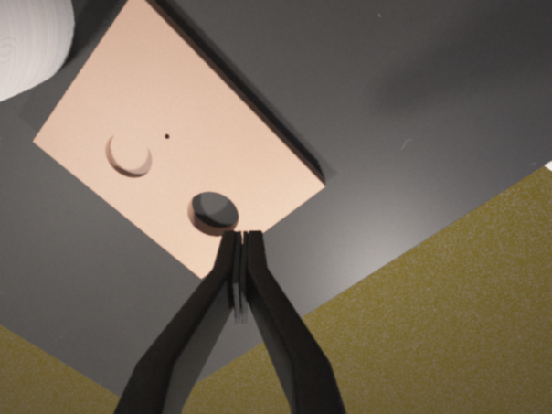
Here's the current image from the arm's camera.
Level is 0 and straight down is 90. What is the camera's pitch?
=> 59°
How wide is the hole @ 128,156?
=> 40mm
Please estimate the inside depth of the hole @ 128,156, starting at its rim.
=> 5mm
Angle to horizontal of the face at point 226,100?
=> 0°
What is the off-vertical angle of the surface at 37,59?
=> 3°
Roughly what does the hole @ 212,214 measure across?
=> 46mm
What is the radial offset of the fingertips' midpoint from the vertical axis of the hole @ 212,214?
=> 67mm
